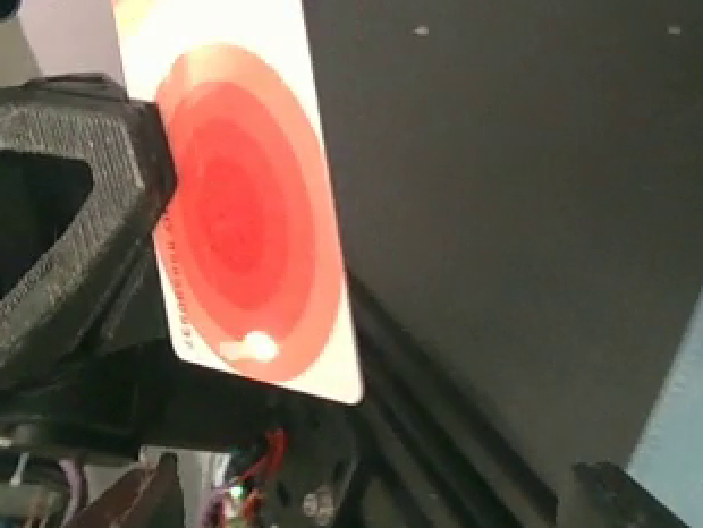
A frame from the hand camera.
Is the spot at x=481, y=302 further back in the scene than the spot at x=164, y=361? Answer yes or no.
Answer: no
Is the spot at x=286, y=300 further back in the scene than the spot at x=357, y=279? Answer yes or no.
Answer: no
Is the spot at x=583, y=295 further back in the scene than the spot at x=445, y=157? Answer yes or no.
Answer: no
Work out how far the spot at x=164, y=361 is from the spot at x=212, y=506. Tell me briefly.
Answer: Somewhere around 134 millimeters.
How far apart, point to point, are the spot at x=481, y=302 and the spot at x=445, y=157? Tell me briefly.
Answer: 70 millimeters
